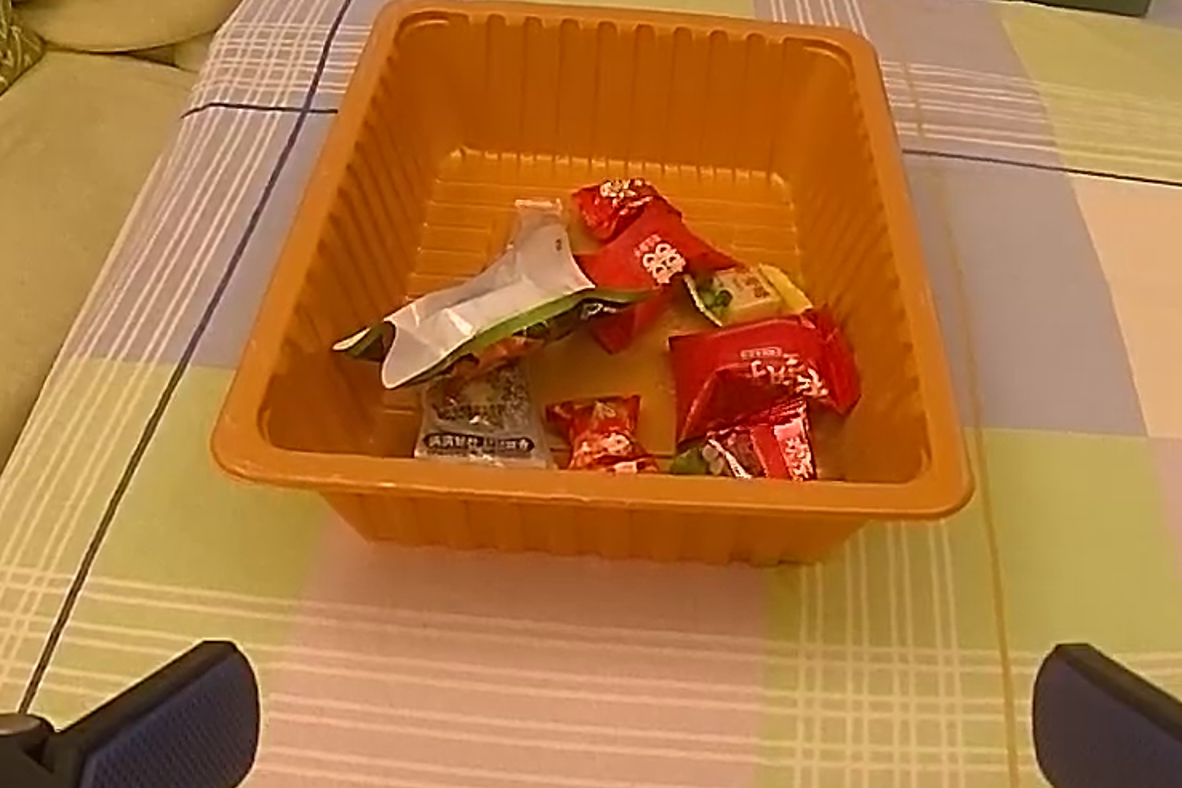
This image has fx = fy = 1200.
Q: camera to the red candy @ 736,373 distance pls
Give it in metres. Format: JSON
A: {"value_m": 0.406}
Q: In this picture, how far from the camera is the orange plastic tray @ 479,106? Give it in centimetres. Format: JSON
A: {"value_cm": 52.4}
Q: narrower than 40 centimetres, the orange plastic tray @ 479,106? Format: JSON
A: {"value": true}
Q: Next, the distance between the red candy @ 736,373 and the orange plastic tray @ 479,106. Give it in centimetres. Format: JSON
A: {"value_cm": 19.8}
